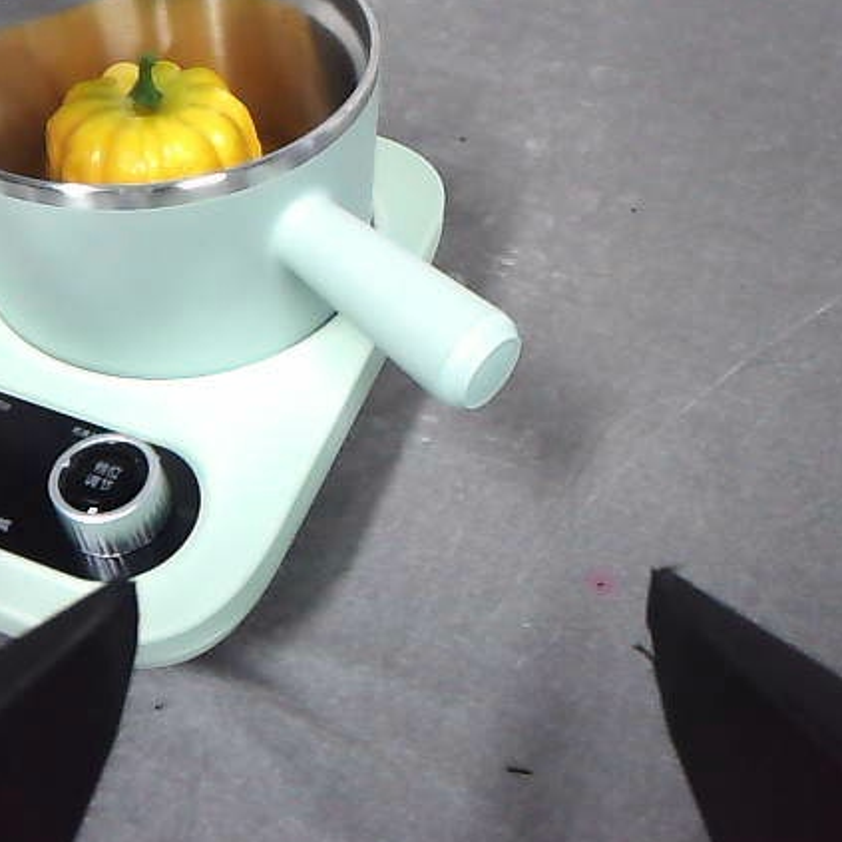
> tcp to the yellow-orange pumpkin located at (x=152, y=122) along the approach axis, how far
About 23.9 cm
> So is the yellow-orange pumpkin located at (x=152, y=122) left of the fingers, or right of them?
Left
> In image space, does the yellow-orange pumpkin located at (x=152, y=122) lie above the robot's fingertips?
Yes
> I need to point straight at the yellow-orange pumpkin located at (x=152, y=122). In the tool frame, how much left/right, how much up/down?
8.8 cm left and 4.3 cm up
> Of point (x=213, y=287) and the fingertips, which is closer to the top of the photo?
Point (x=213, y=287)
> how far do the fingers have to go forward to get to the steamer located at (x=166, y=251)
About 16.8 cm
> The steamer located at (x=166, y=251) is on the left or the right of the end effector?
Left
